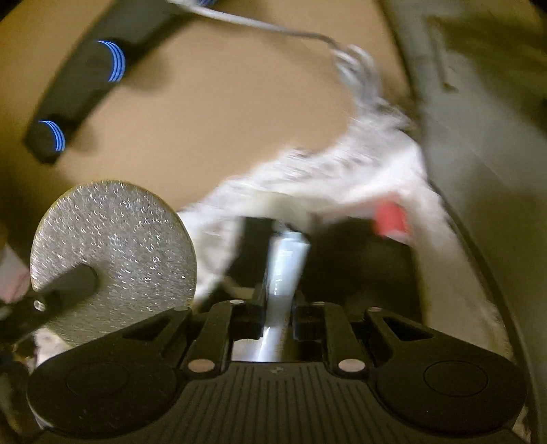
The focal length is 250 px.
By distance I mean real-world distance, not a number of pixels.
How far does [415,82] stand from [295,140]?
6.42 inches

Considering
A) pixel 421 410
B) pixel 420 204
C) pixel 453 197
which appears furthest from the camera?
pixel 420 204

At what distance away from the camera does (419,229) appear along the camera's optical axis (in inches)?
9.60

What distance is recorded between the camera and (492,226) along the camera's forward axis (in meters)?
0.145

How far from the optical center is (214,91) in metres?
0.255

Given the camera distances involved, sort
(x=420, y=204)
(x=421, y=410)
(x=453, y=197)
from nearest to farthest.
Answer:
(x=421, y=410) → (x=453, y=197) → (x=420, y=204)

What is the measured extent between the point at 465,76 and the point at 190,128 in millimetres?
290

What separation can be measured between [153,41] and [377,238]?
308 mm

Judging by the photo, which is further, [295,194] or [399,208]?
[295,194]

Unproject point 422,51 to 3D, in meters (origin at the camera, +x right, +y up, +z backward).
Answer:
(0.115, 0.140, -0.137)

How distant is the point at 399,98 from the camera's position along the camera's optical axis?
0.818ft

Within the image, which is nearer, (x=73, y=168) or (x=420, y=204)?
(x=420, y=204)

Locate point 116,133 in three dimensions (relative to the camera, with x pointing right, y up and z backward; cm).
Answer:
(-21.0, 13.1, -27.7)

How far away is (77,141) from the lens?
0.898 ft

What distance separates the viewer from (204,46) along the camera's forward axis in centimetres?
21.4

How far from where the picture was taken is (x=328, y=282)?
0.209m

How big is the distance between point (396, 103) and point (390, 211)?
14.5 centimetres

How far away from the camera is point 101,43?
17.2 cm

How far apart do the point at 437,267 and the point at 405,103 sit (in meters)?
0.182

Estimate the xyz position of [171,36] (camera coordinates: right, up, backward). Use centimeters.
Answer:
(-11.1, 20.9, -20.0)

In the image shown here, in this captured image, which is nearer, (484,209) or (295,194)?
(484,209)

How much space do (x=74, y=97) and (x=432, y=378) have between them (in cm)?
39.9

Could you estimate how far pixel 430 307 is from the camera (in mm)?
198
